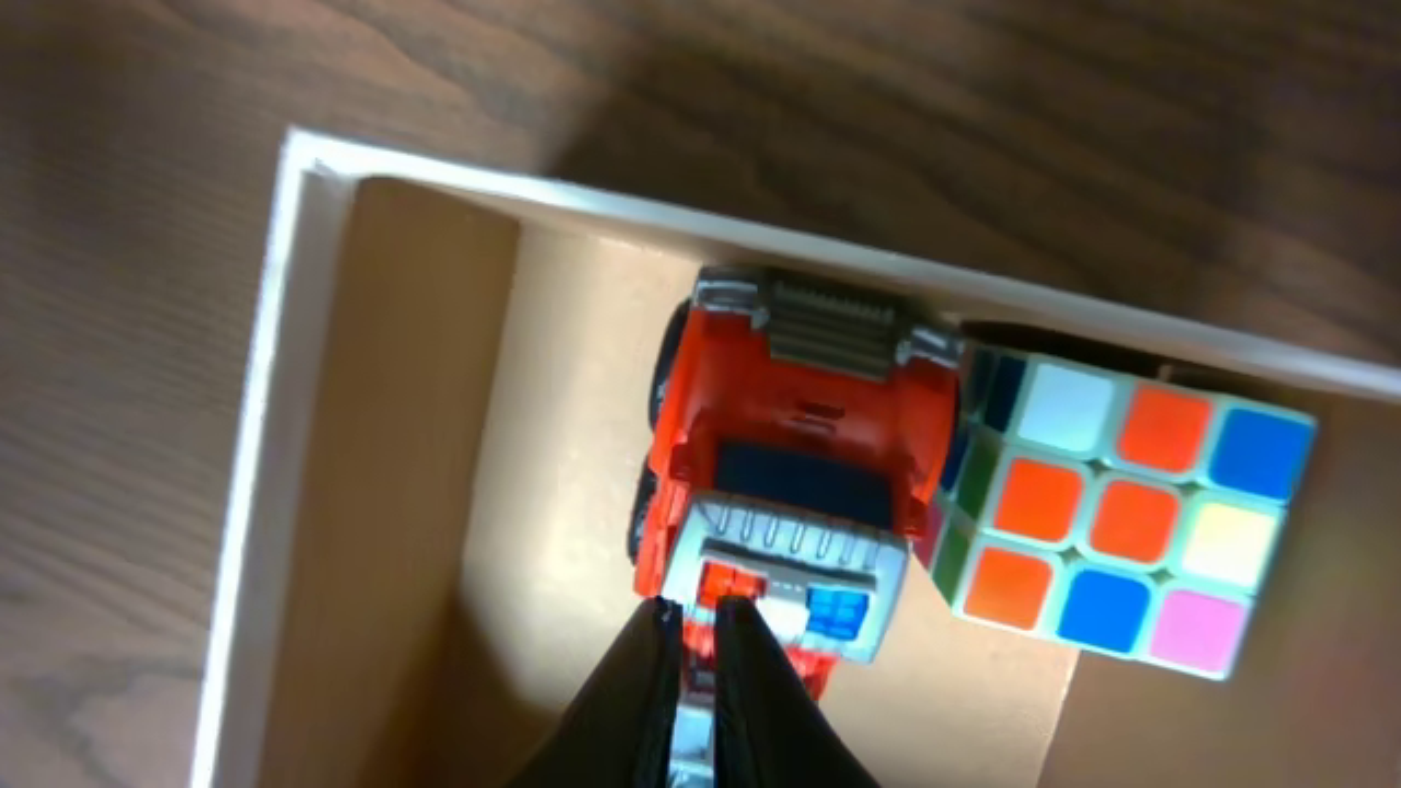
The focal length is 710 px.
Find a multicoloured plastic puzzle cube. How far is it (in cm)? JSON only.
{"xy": [1121, 473], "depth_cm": 13.9}
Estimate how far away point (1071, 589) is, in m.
0.142
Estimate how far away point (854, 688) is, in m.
0.208
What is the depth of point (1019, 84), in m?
0.186
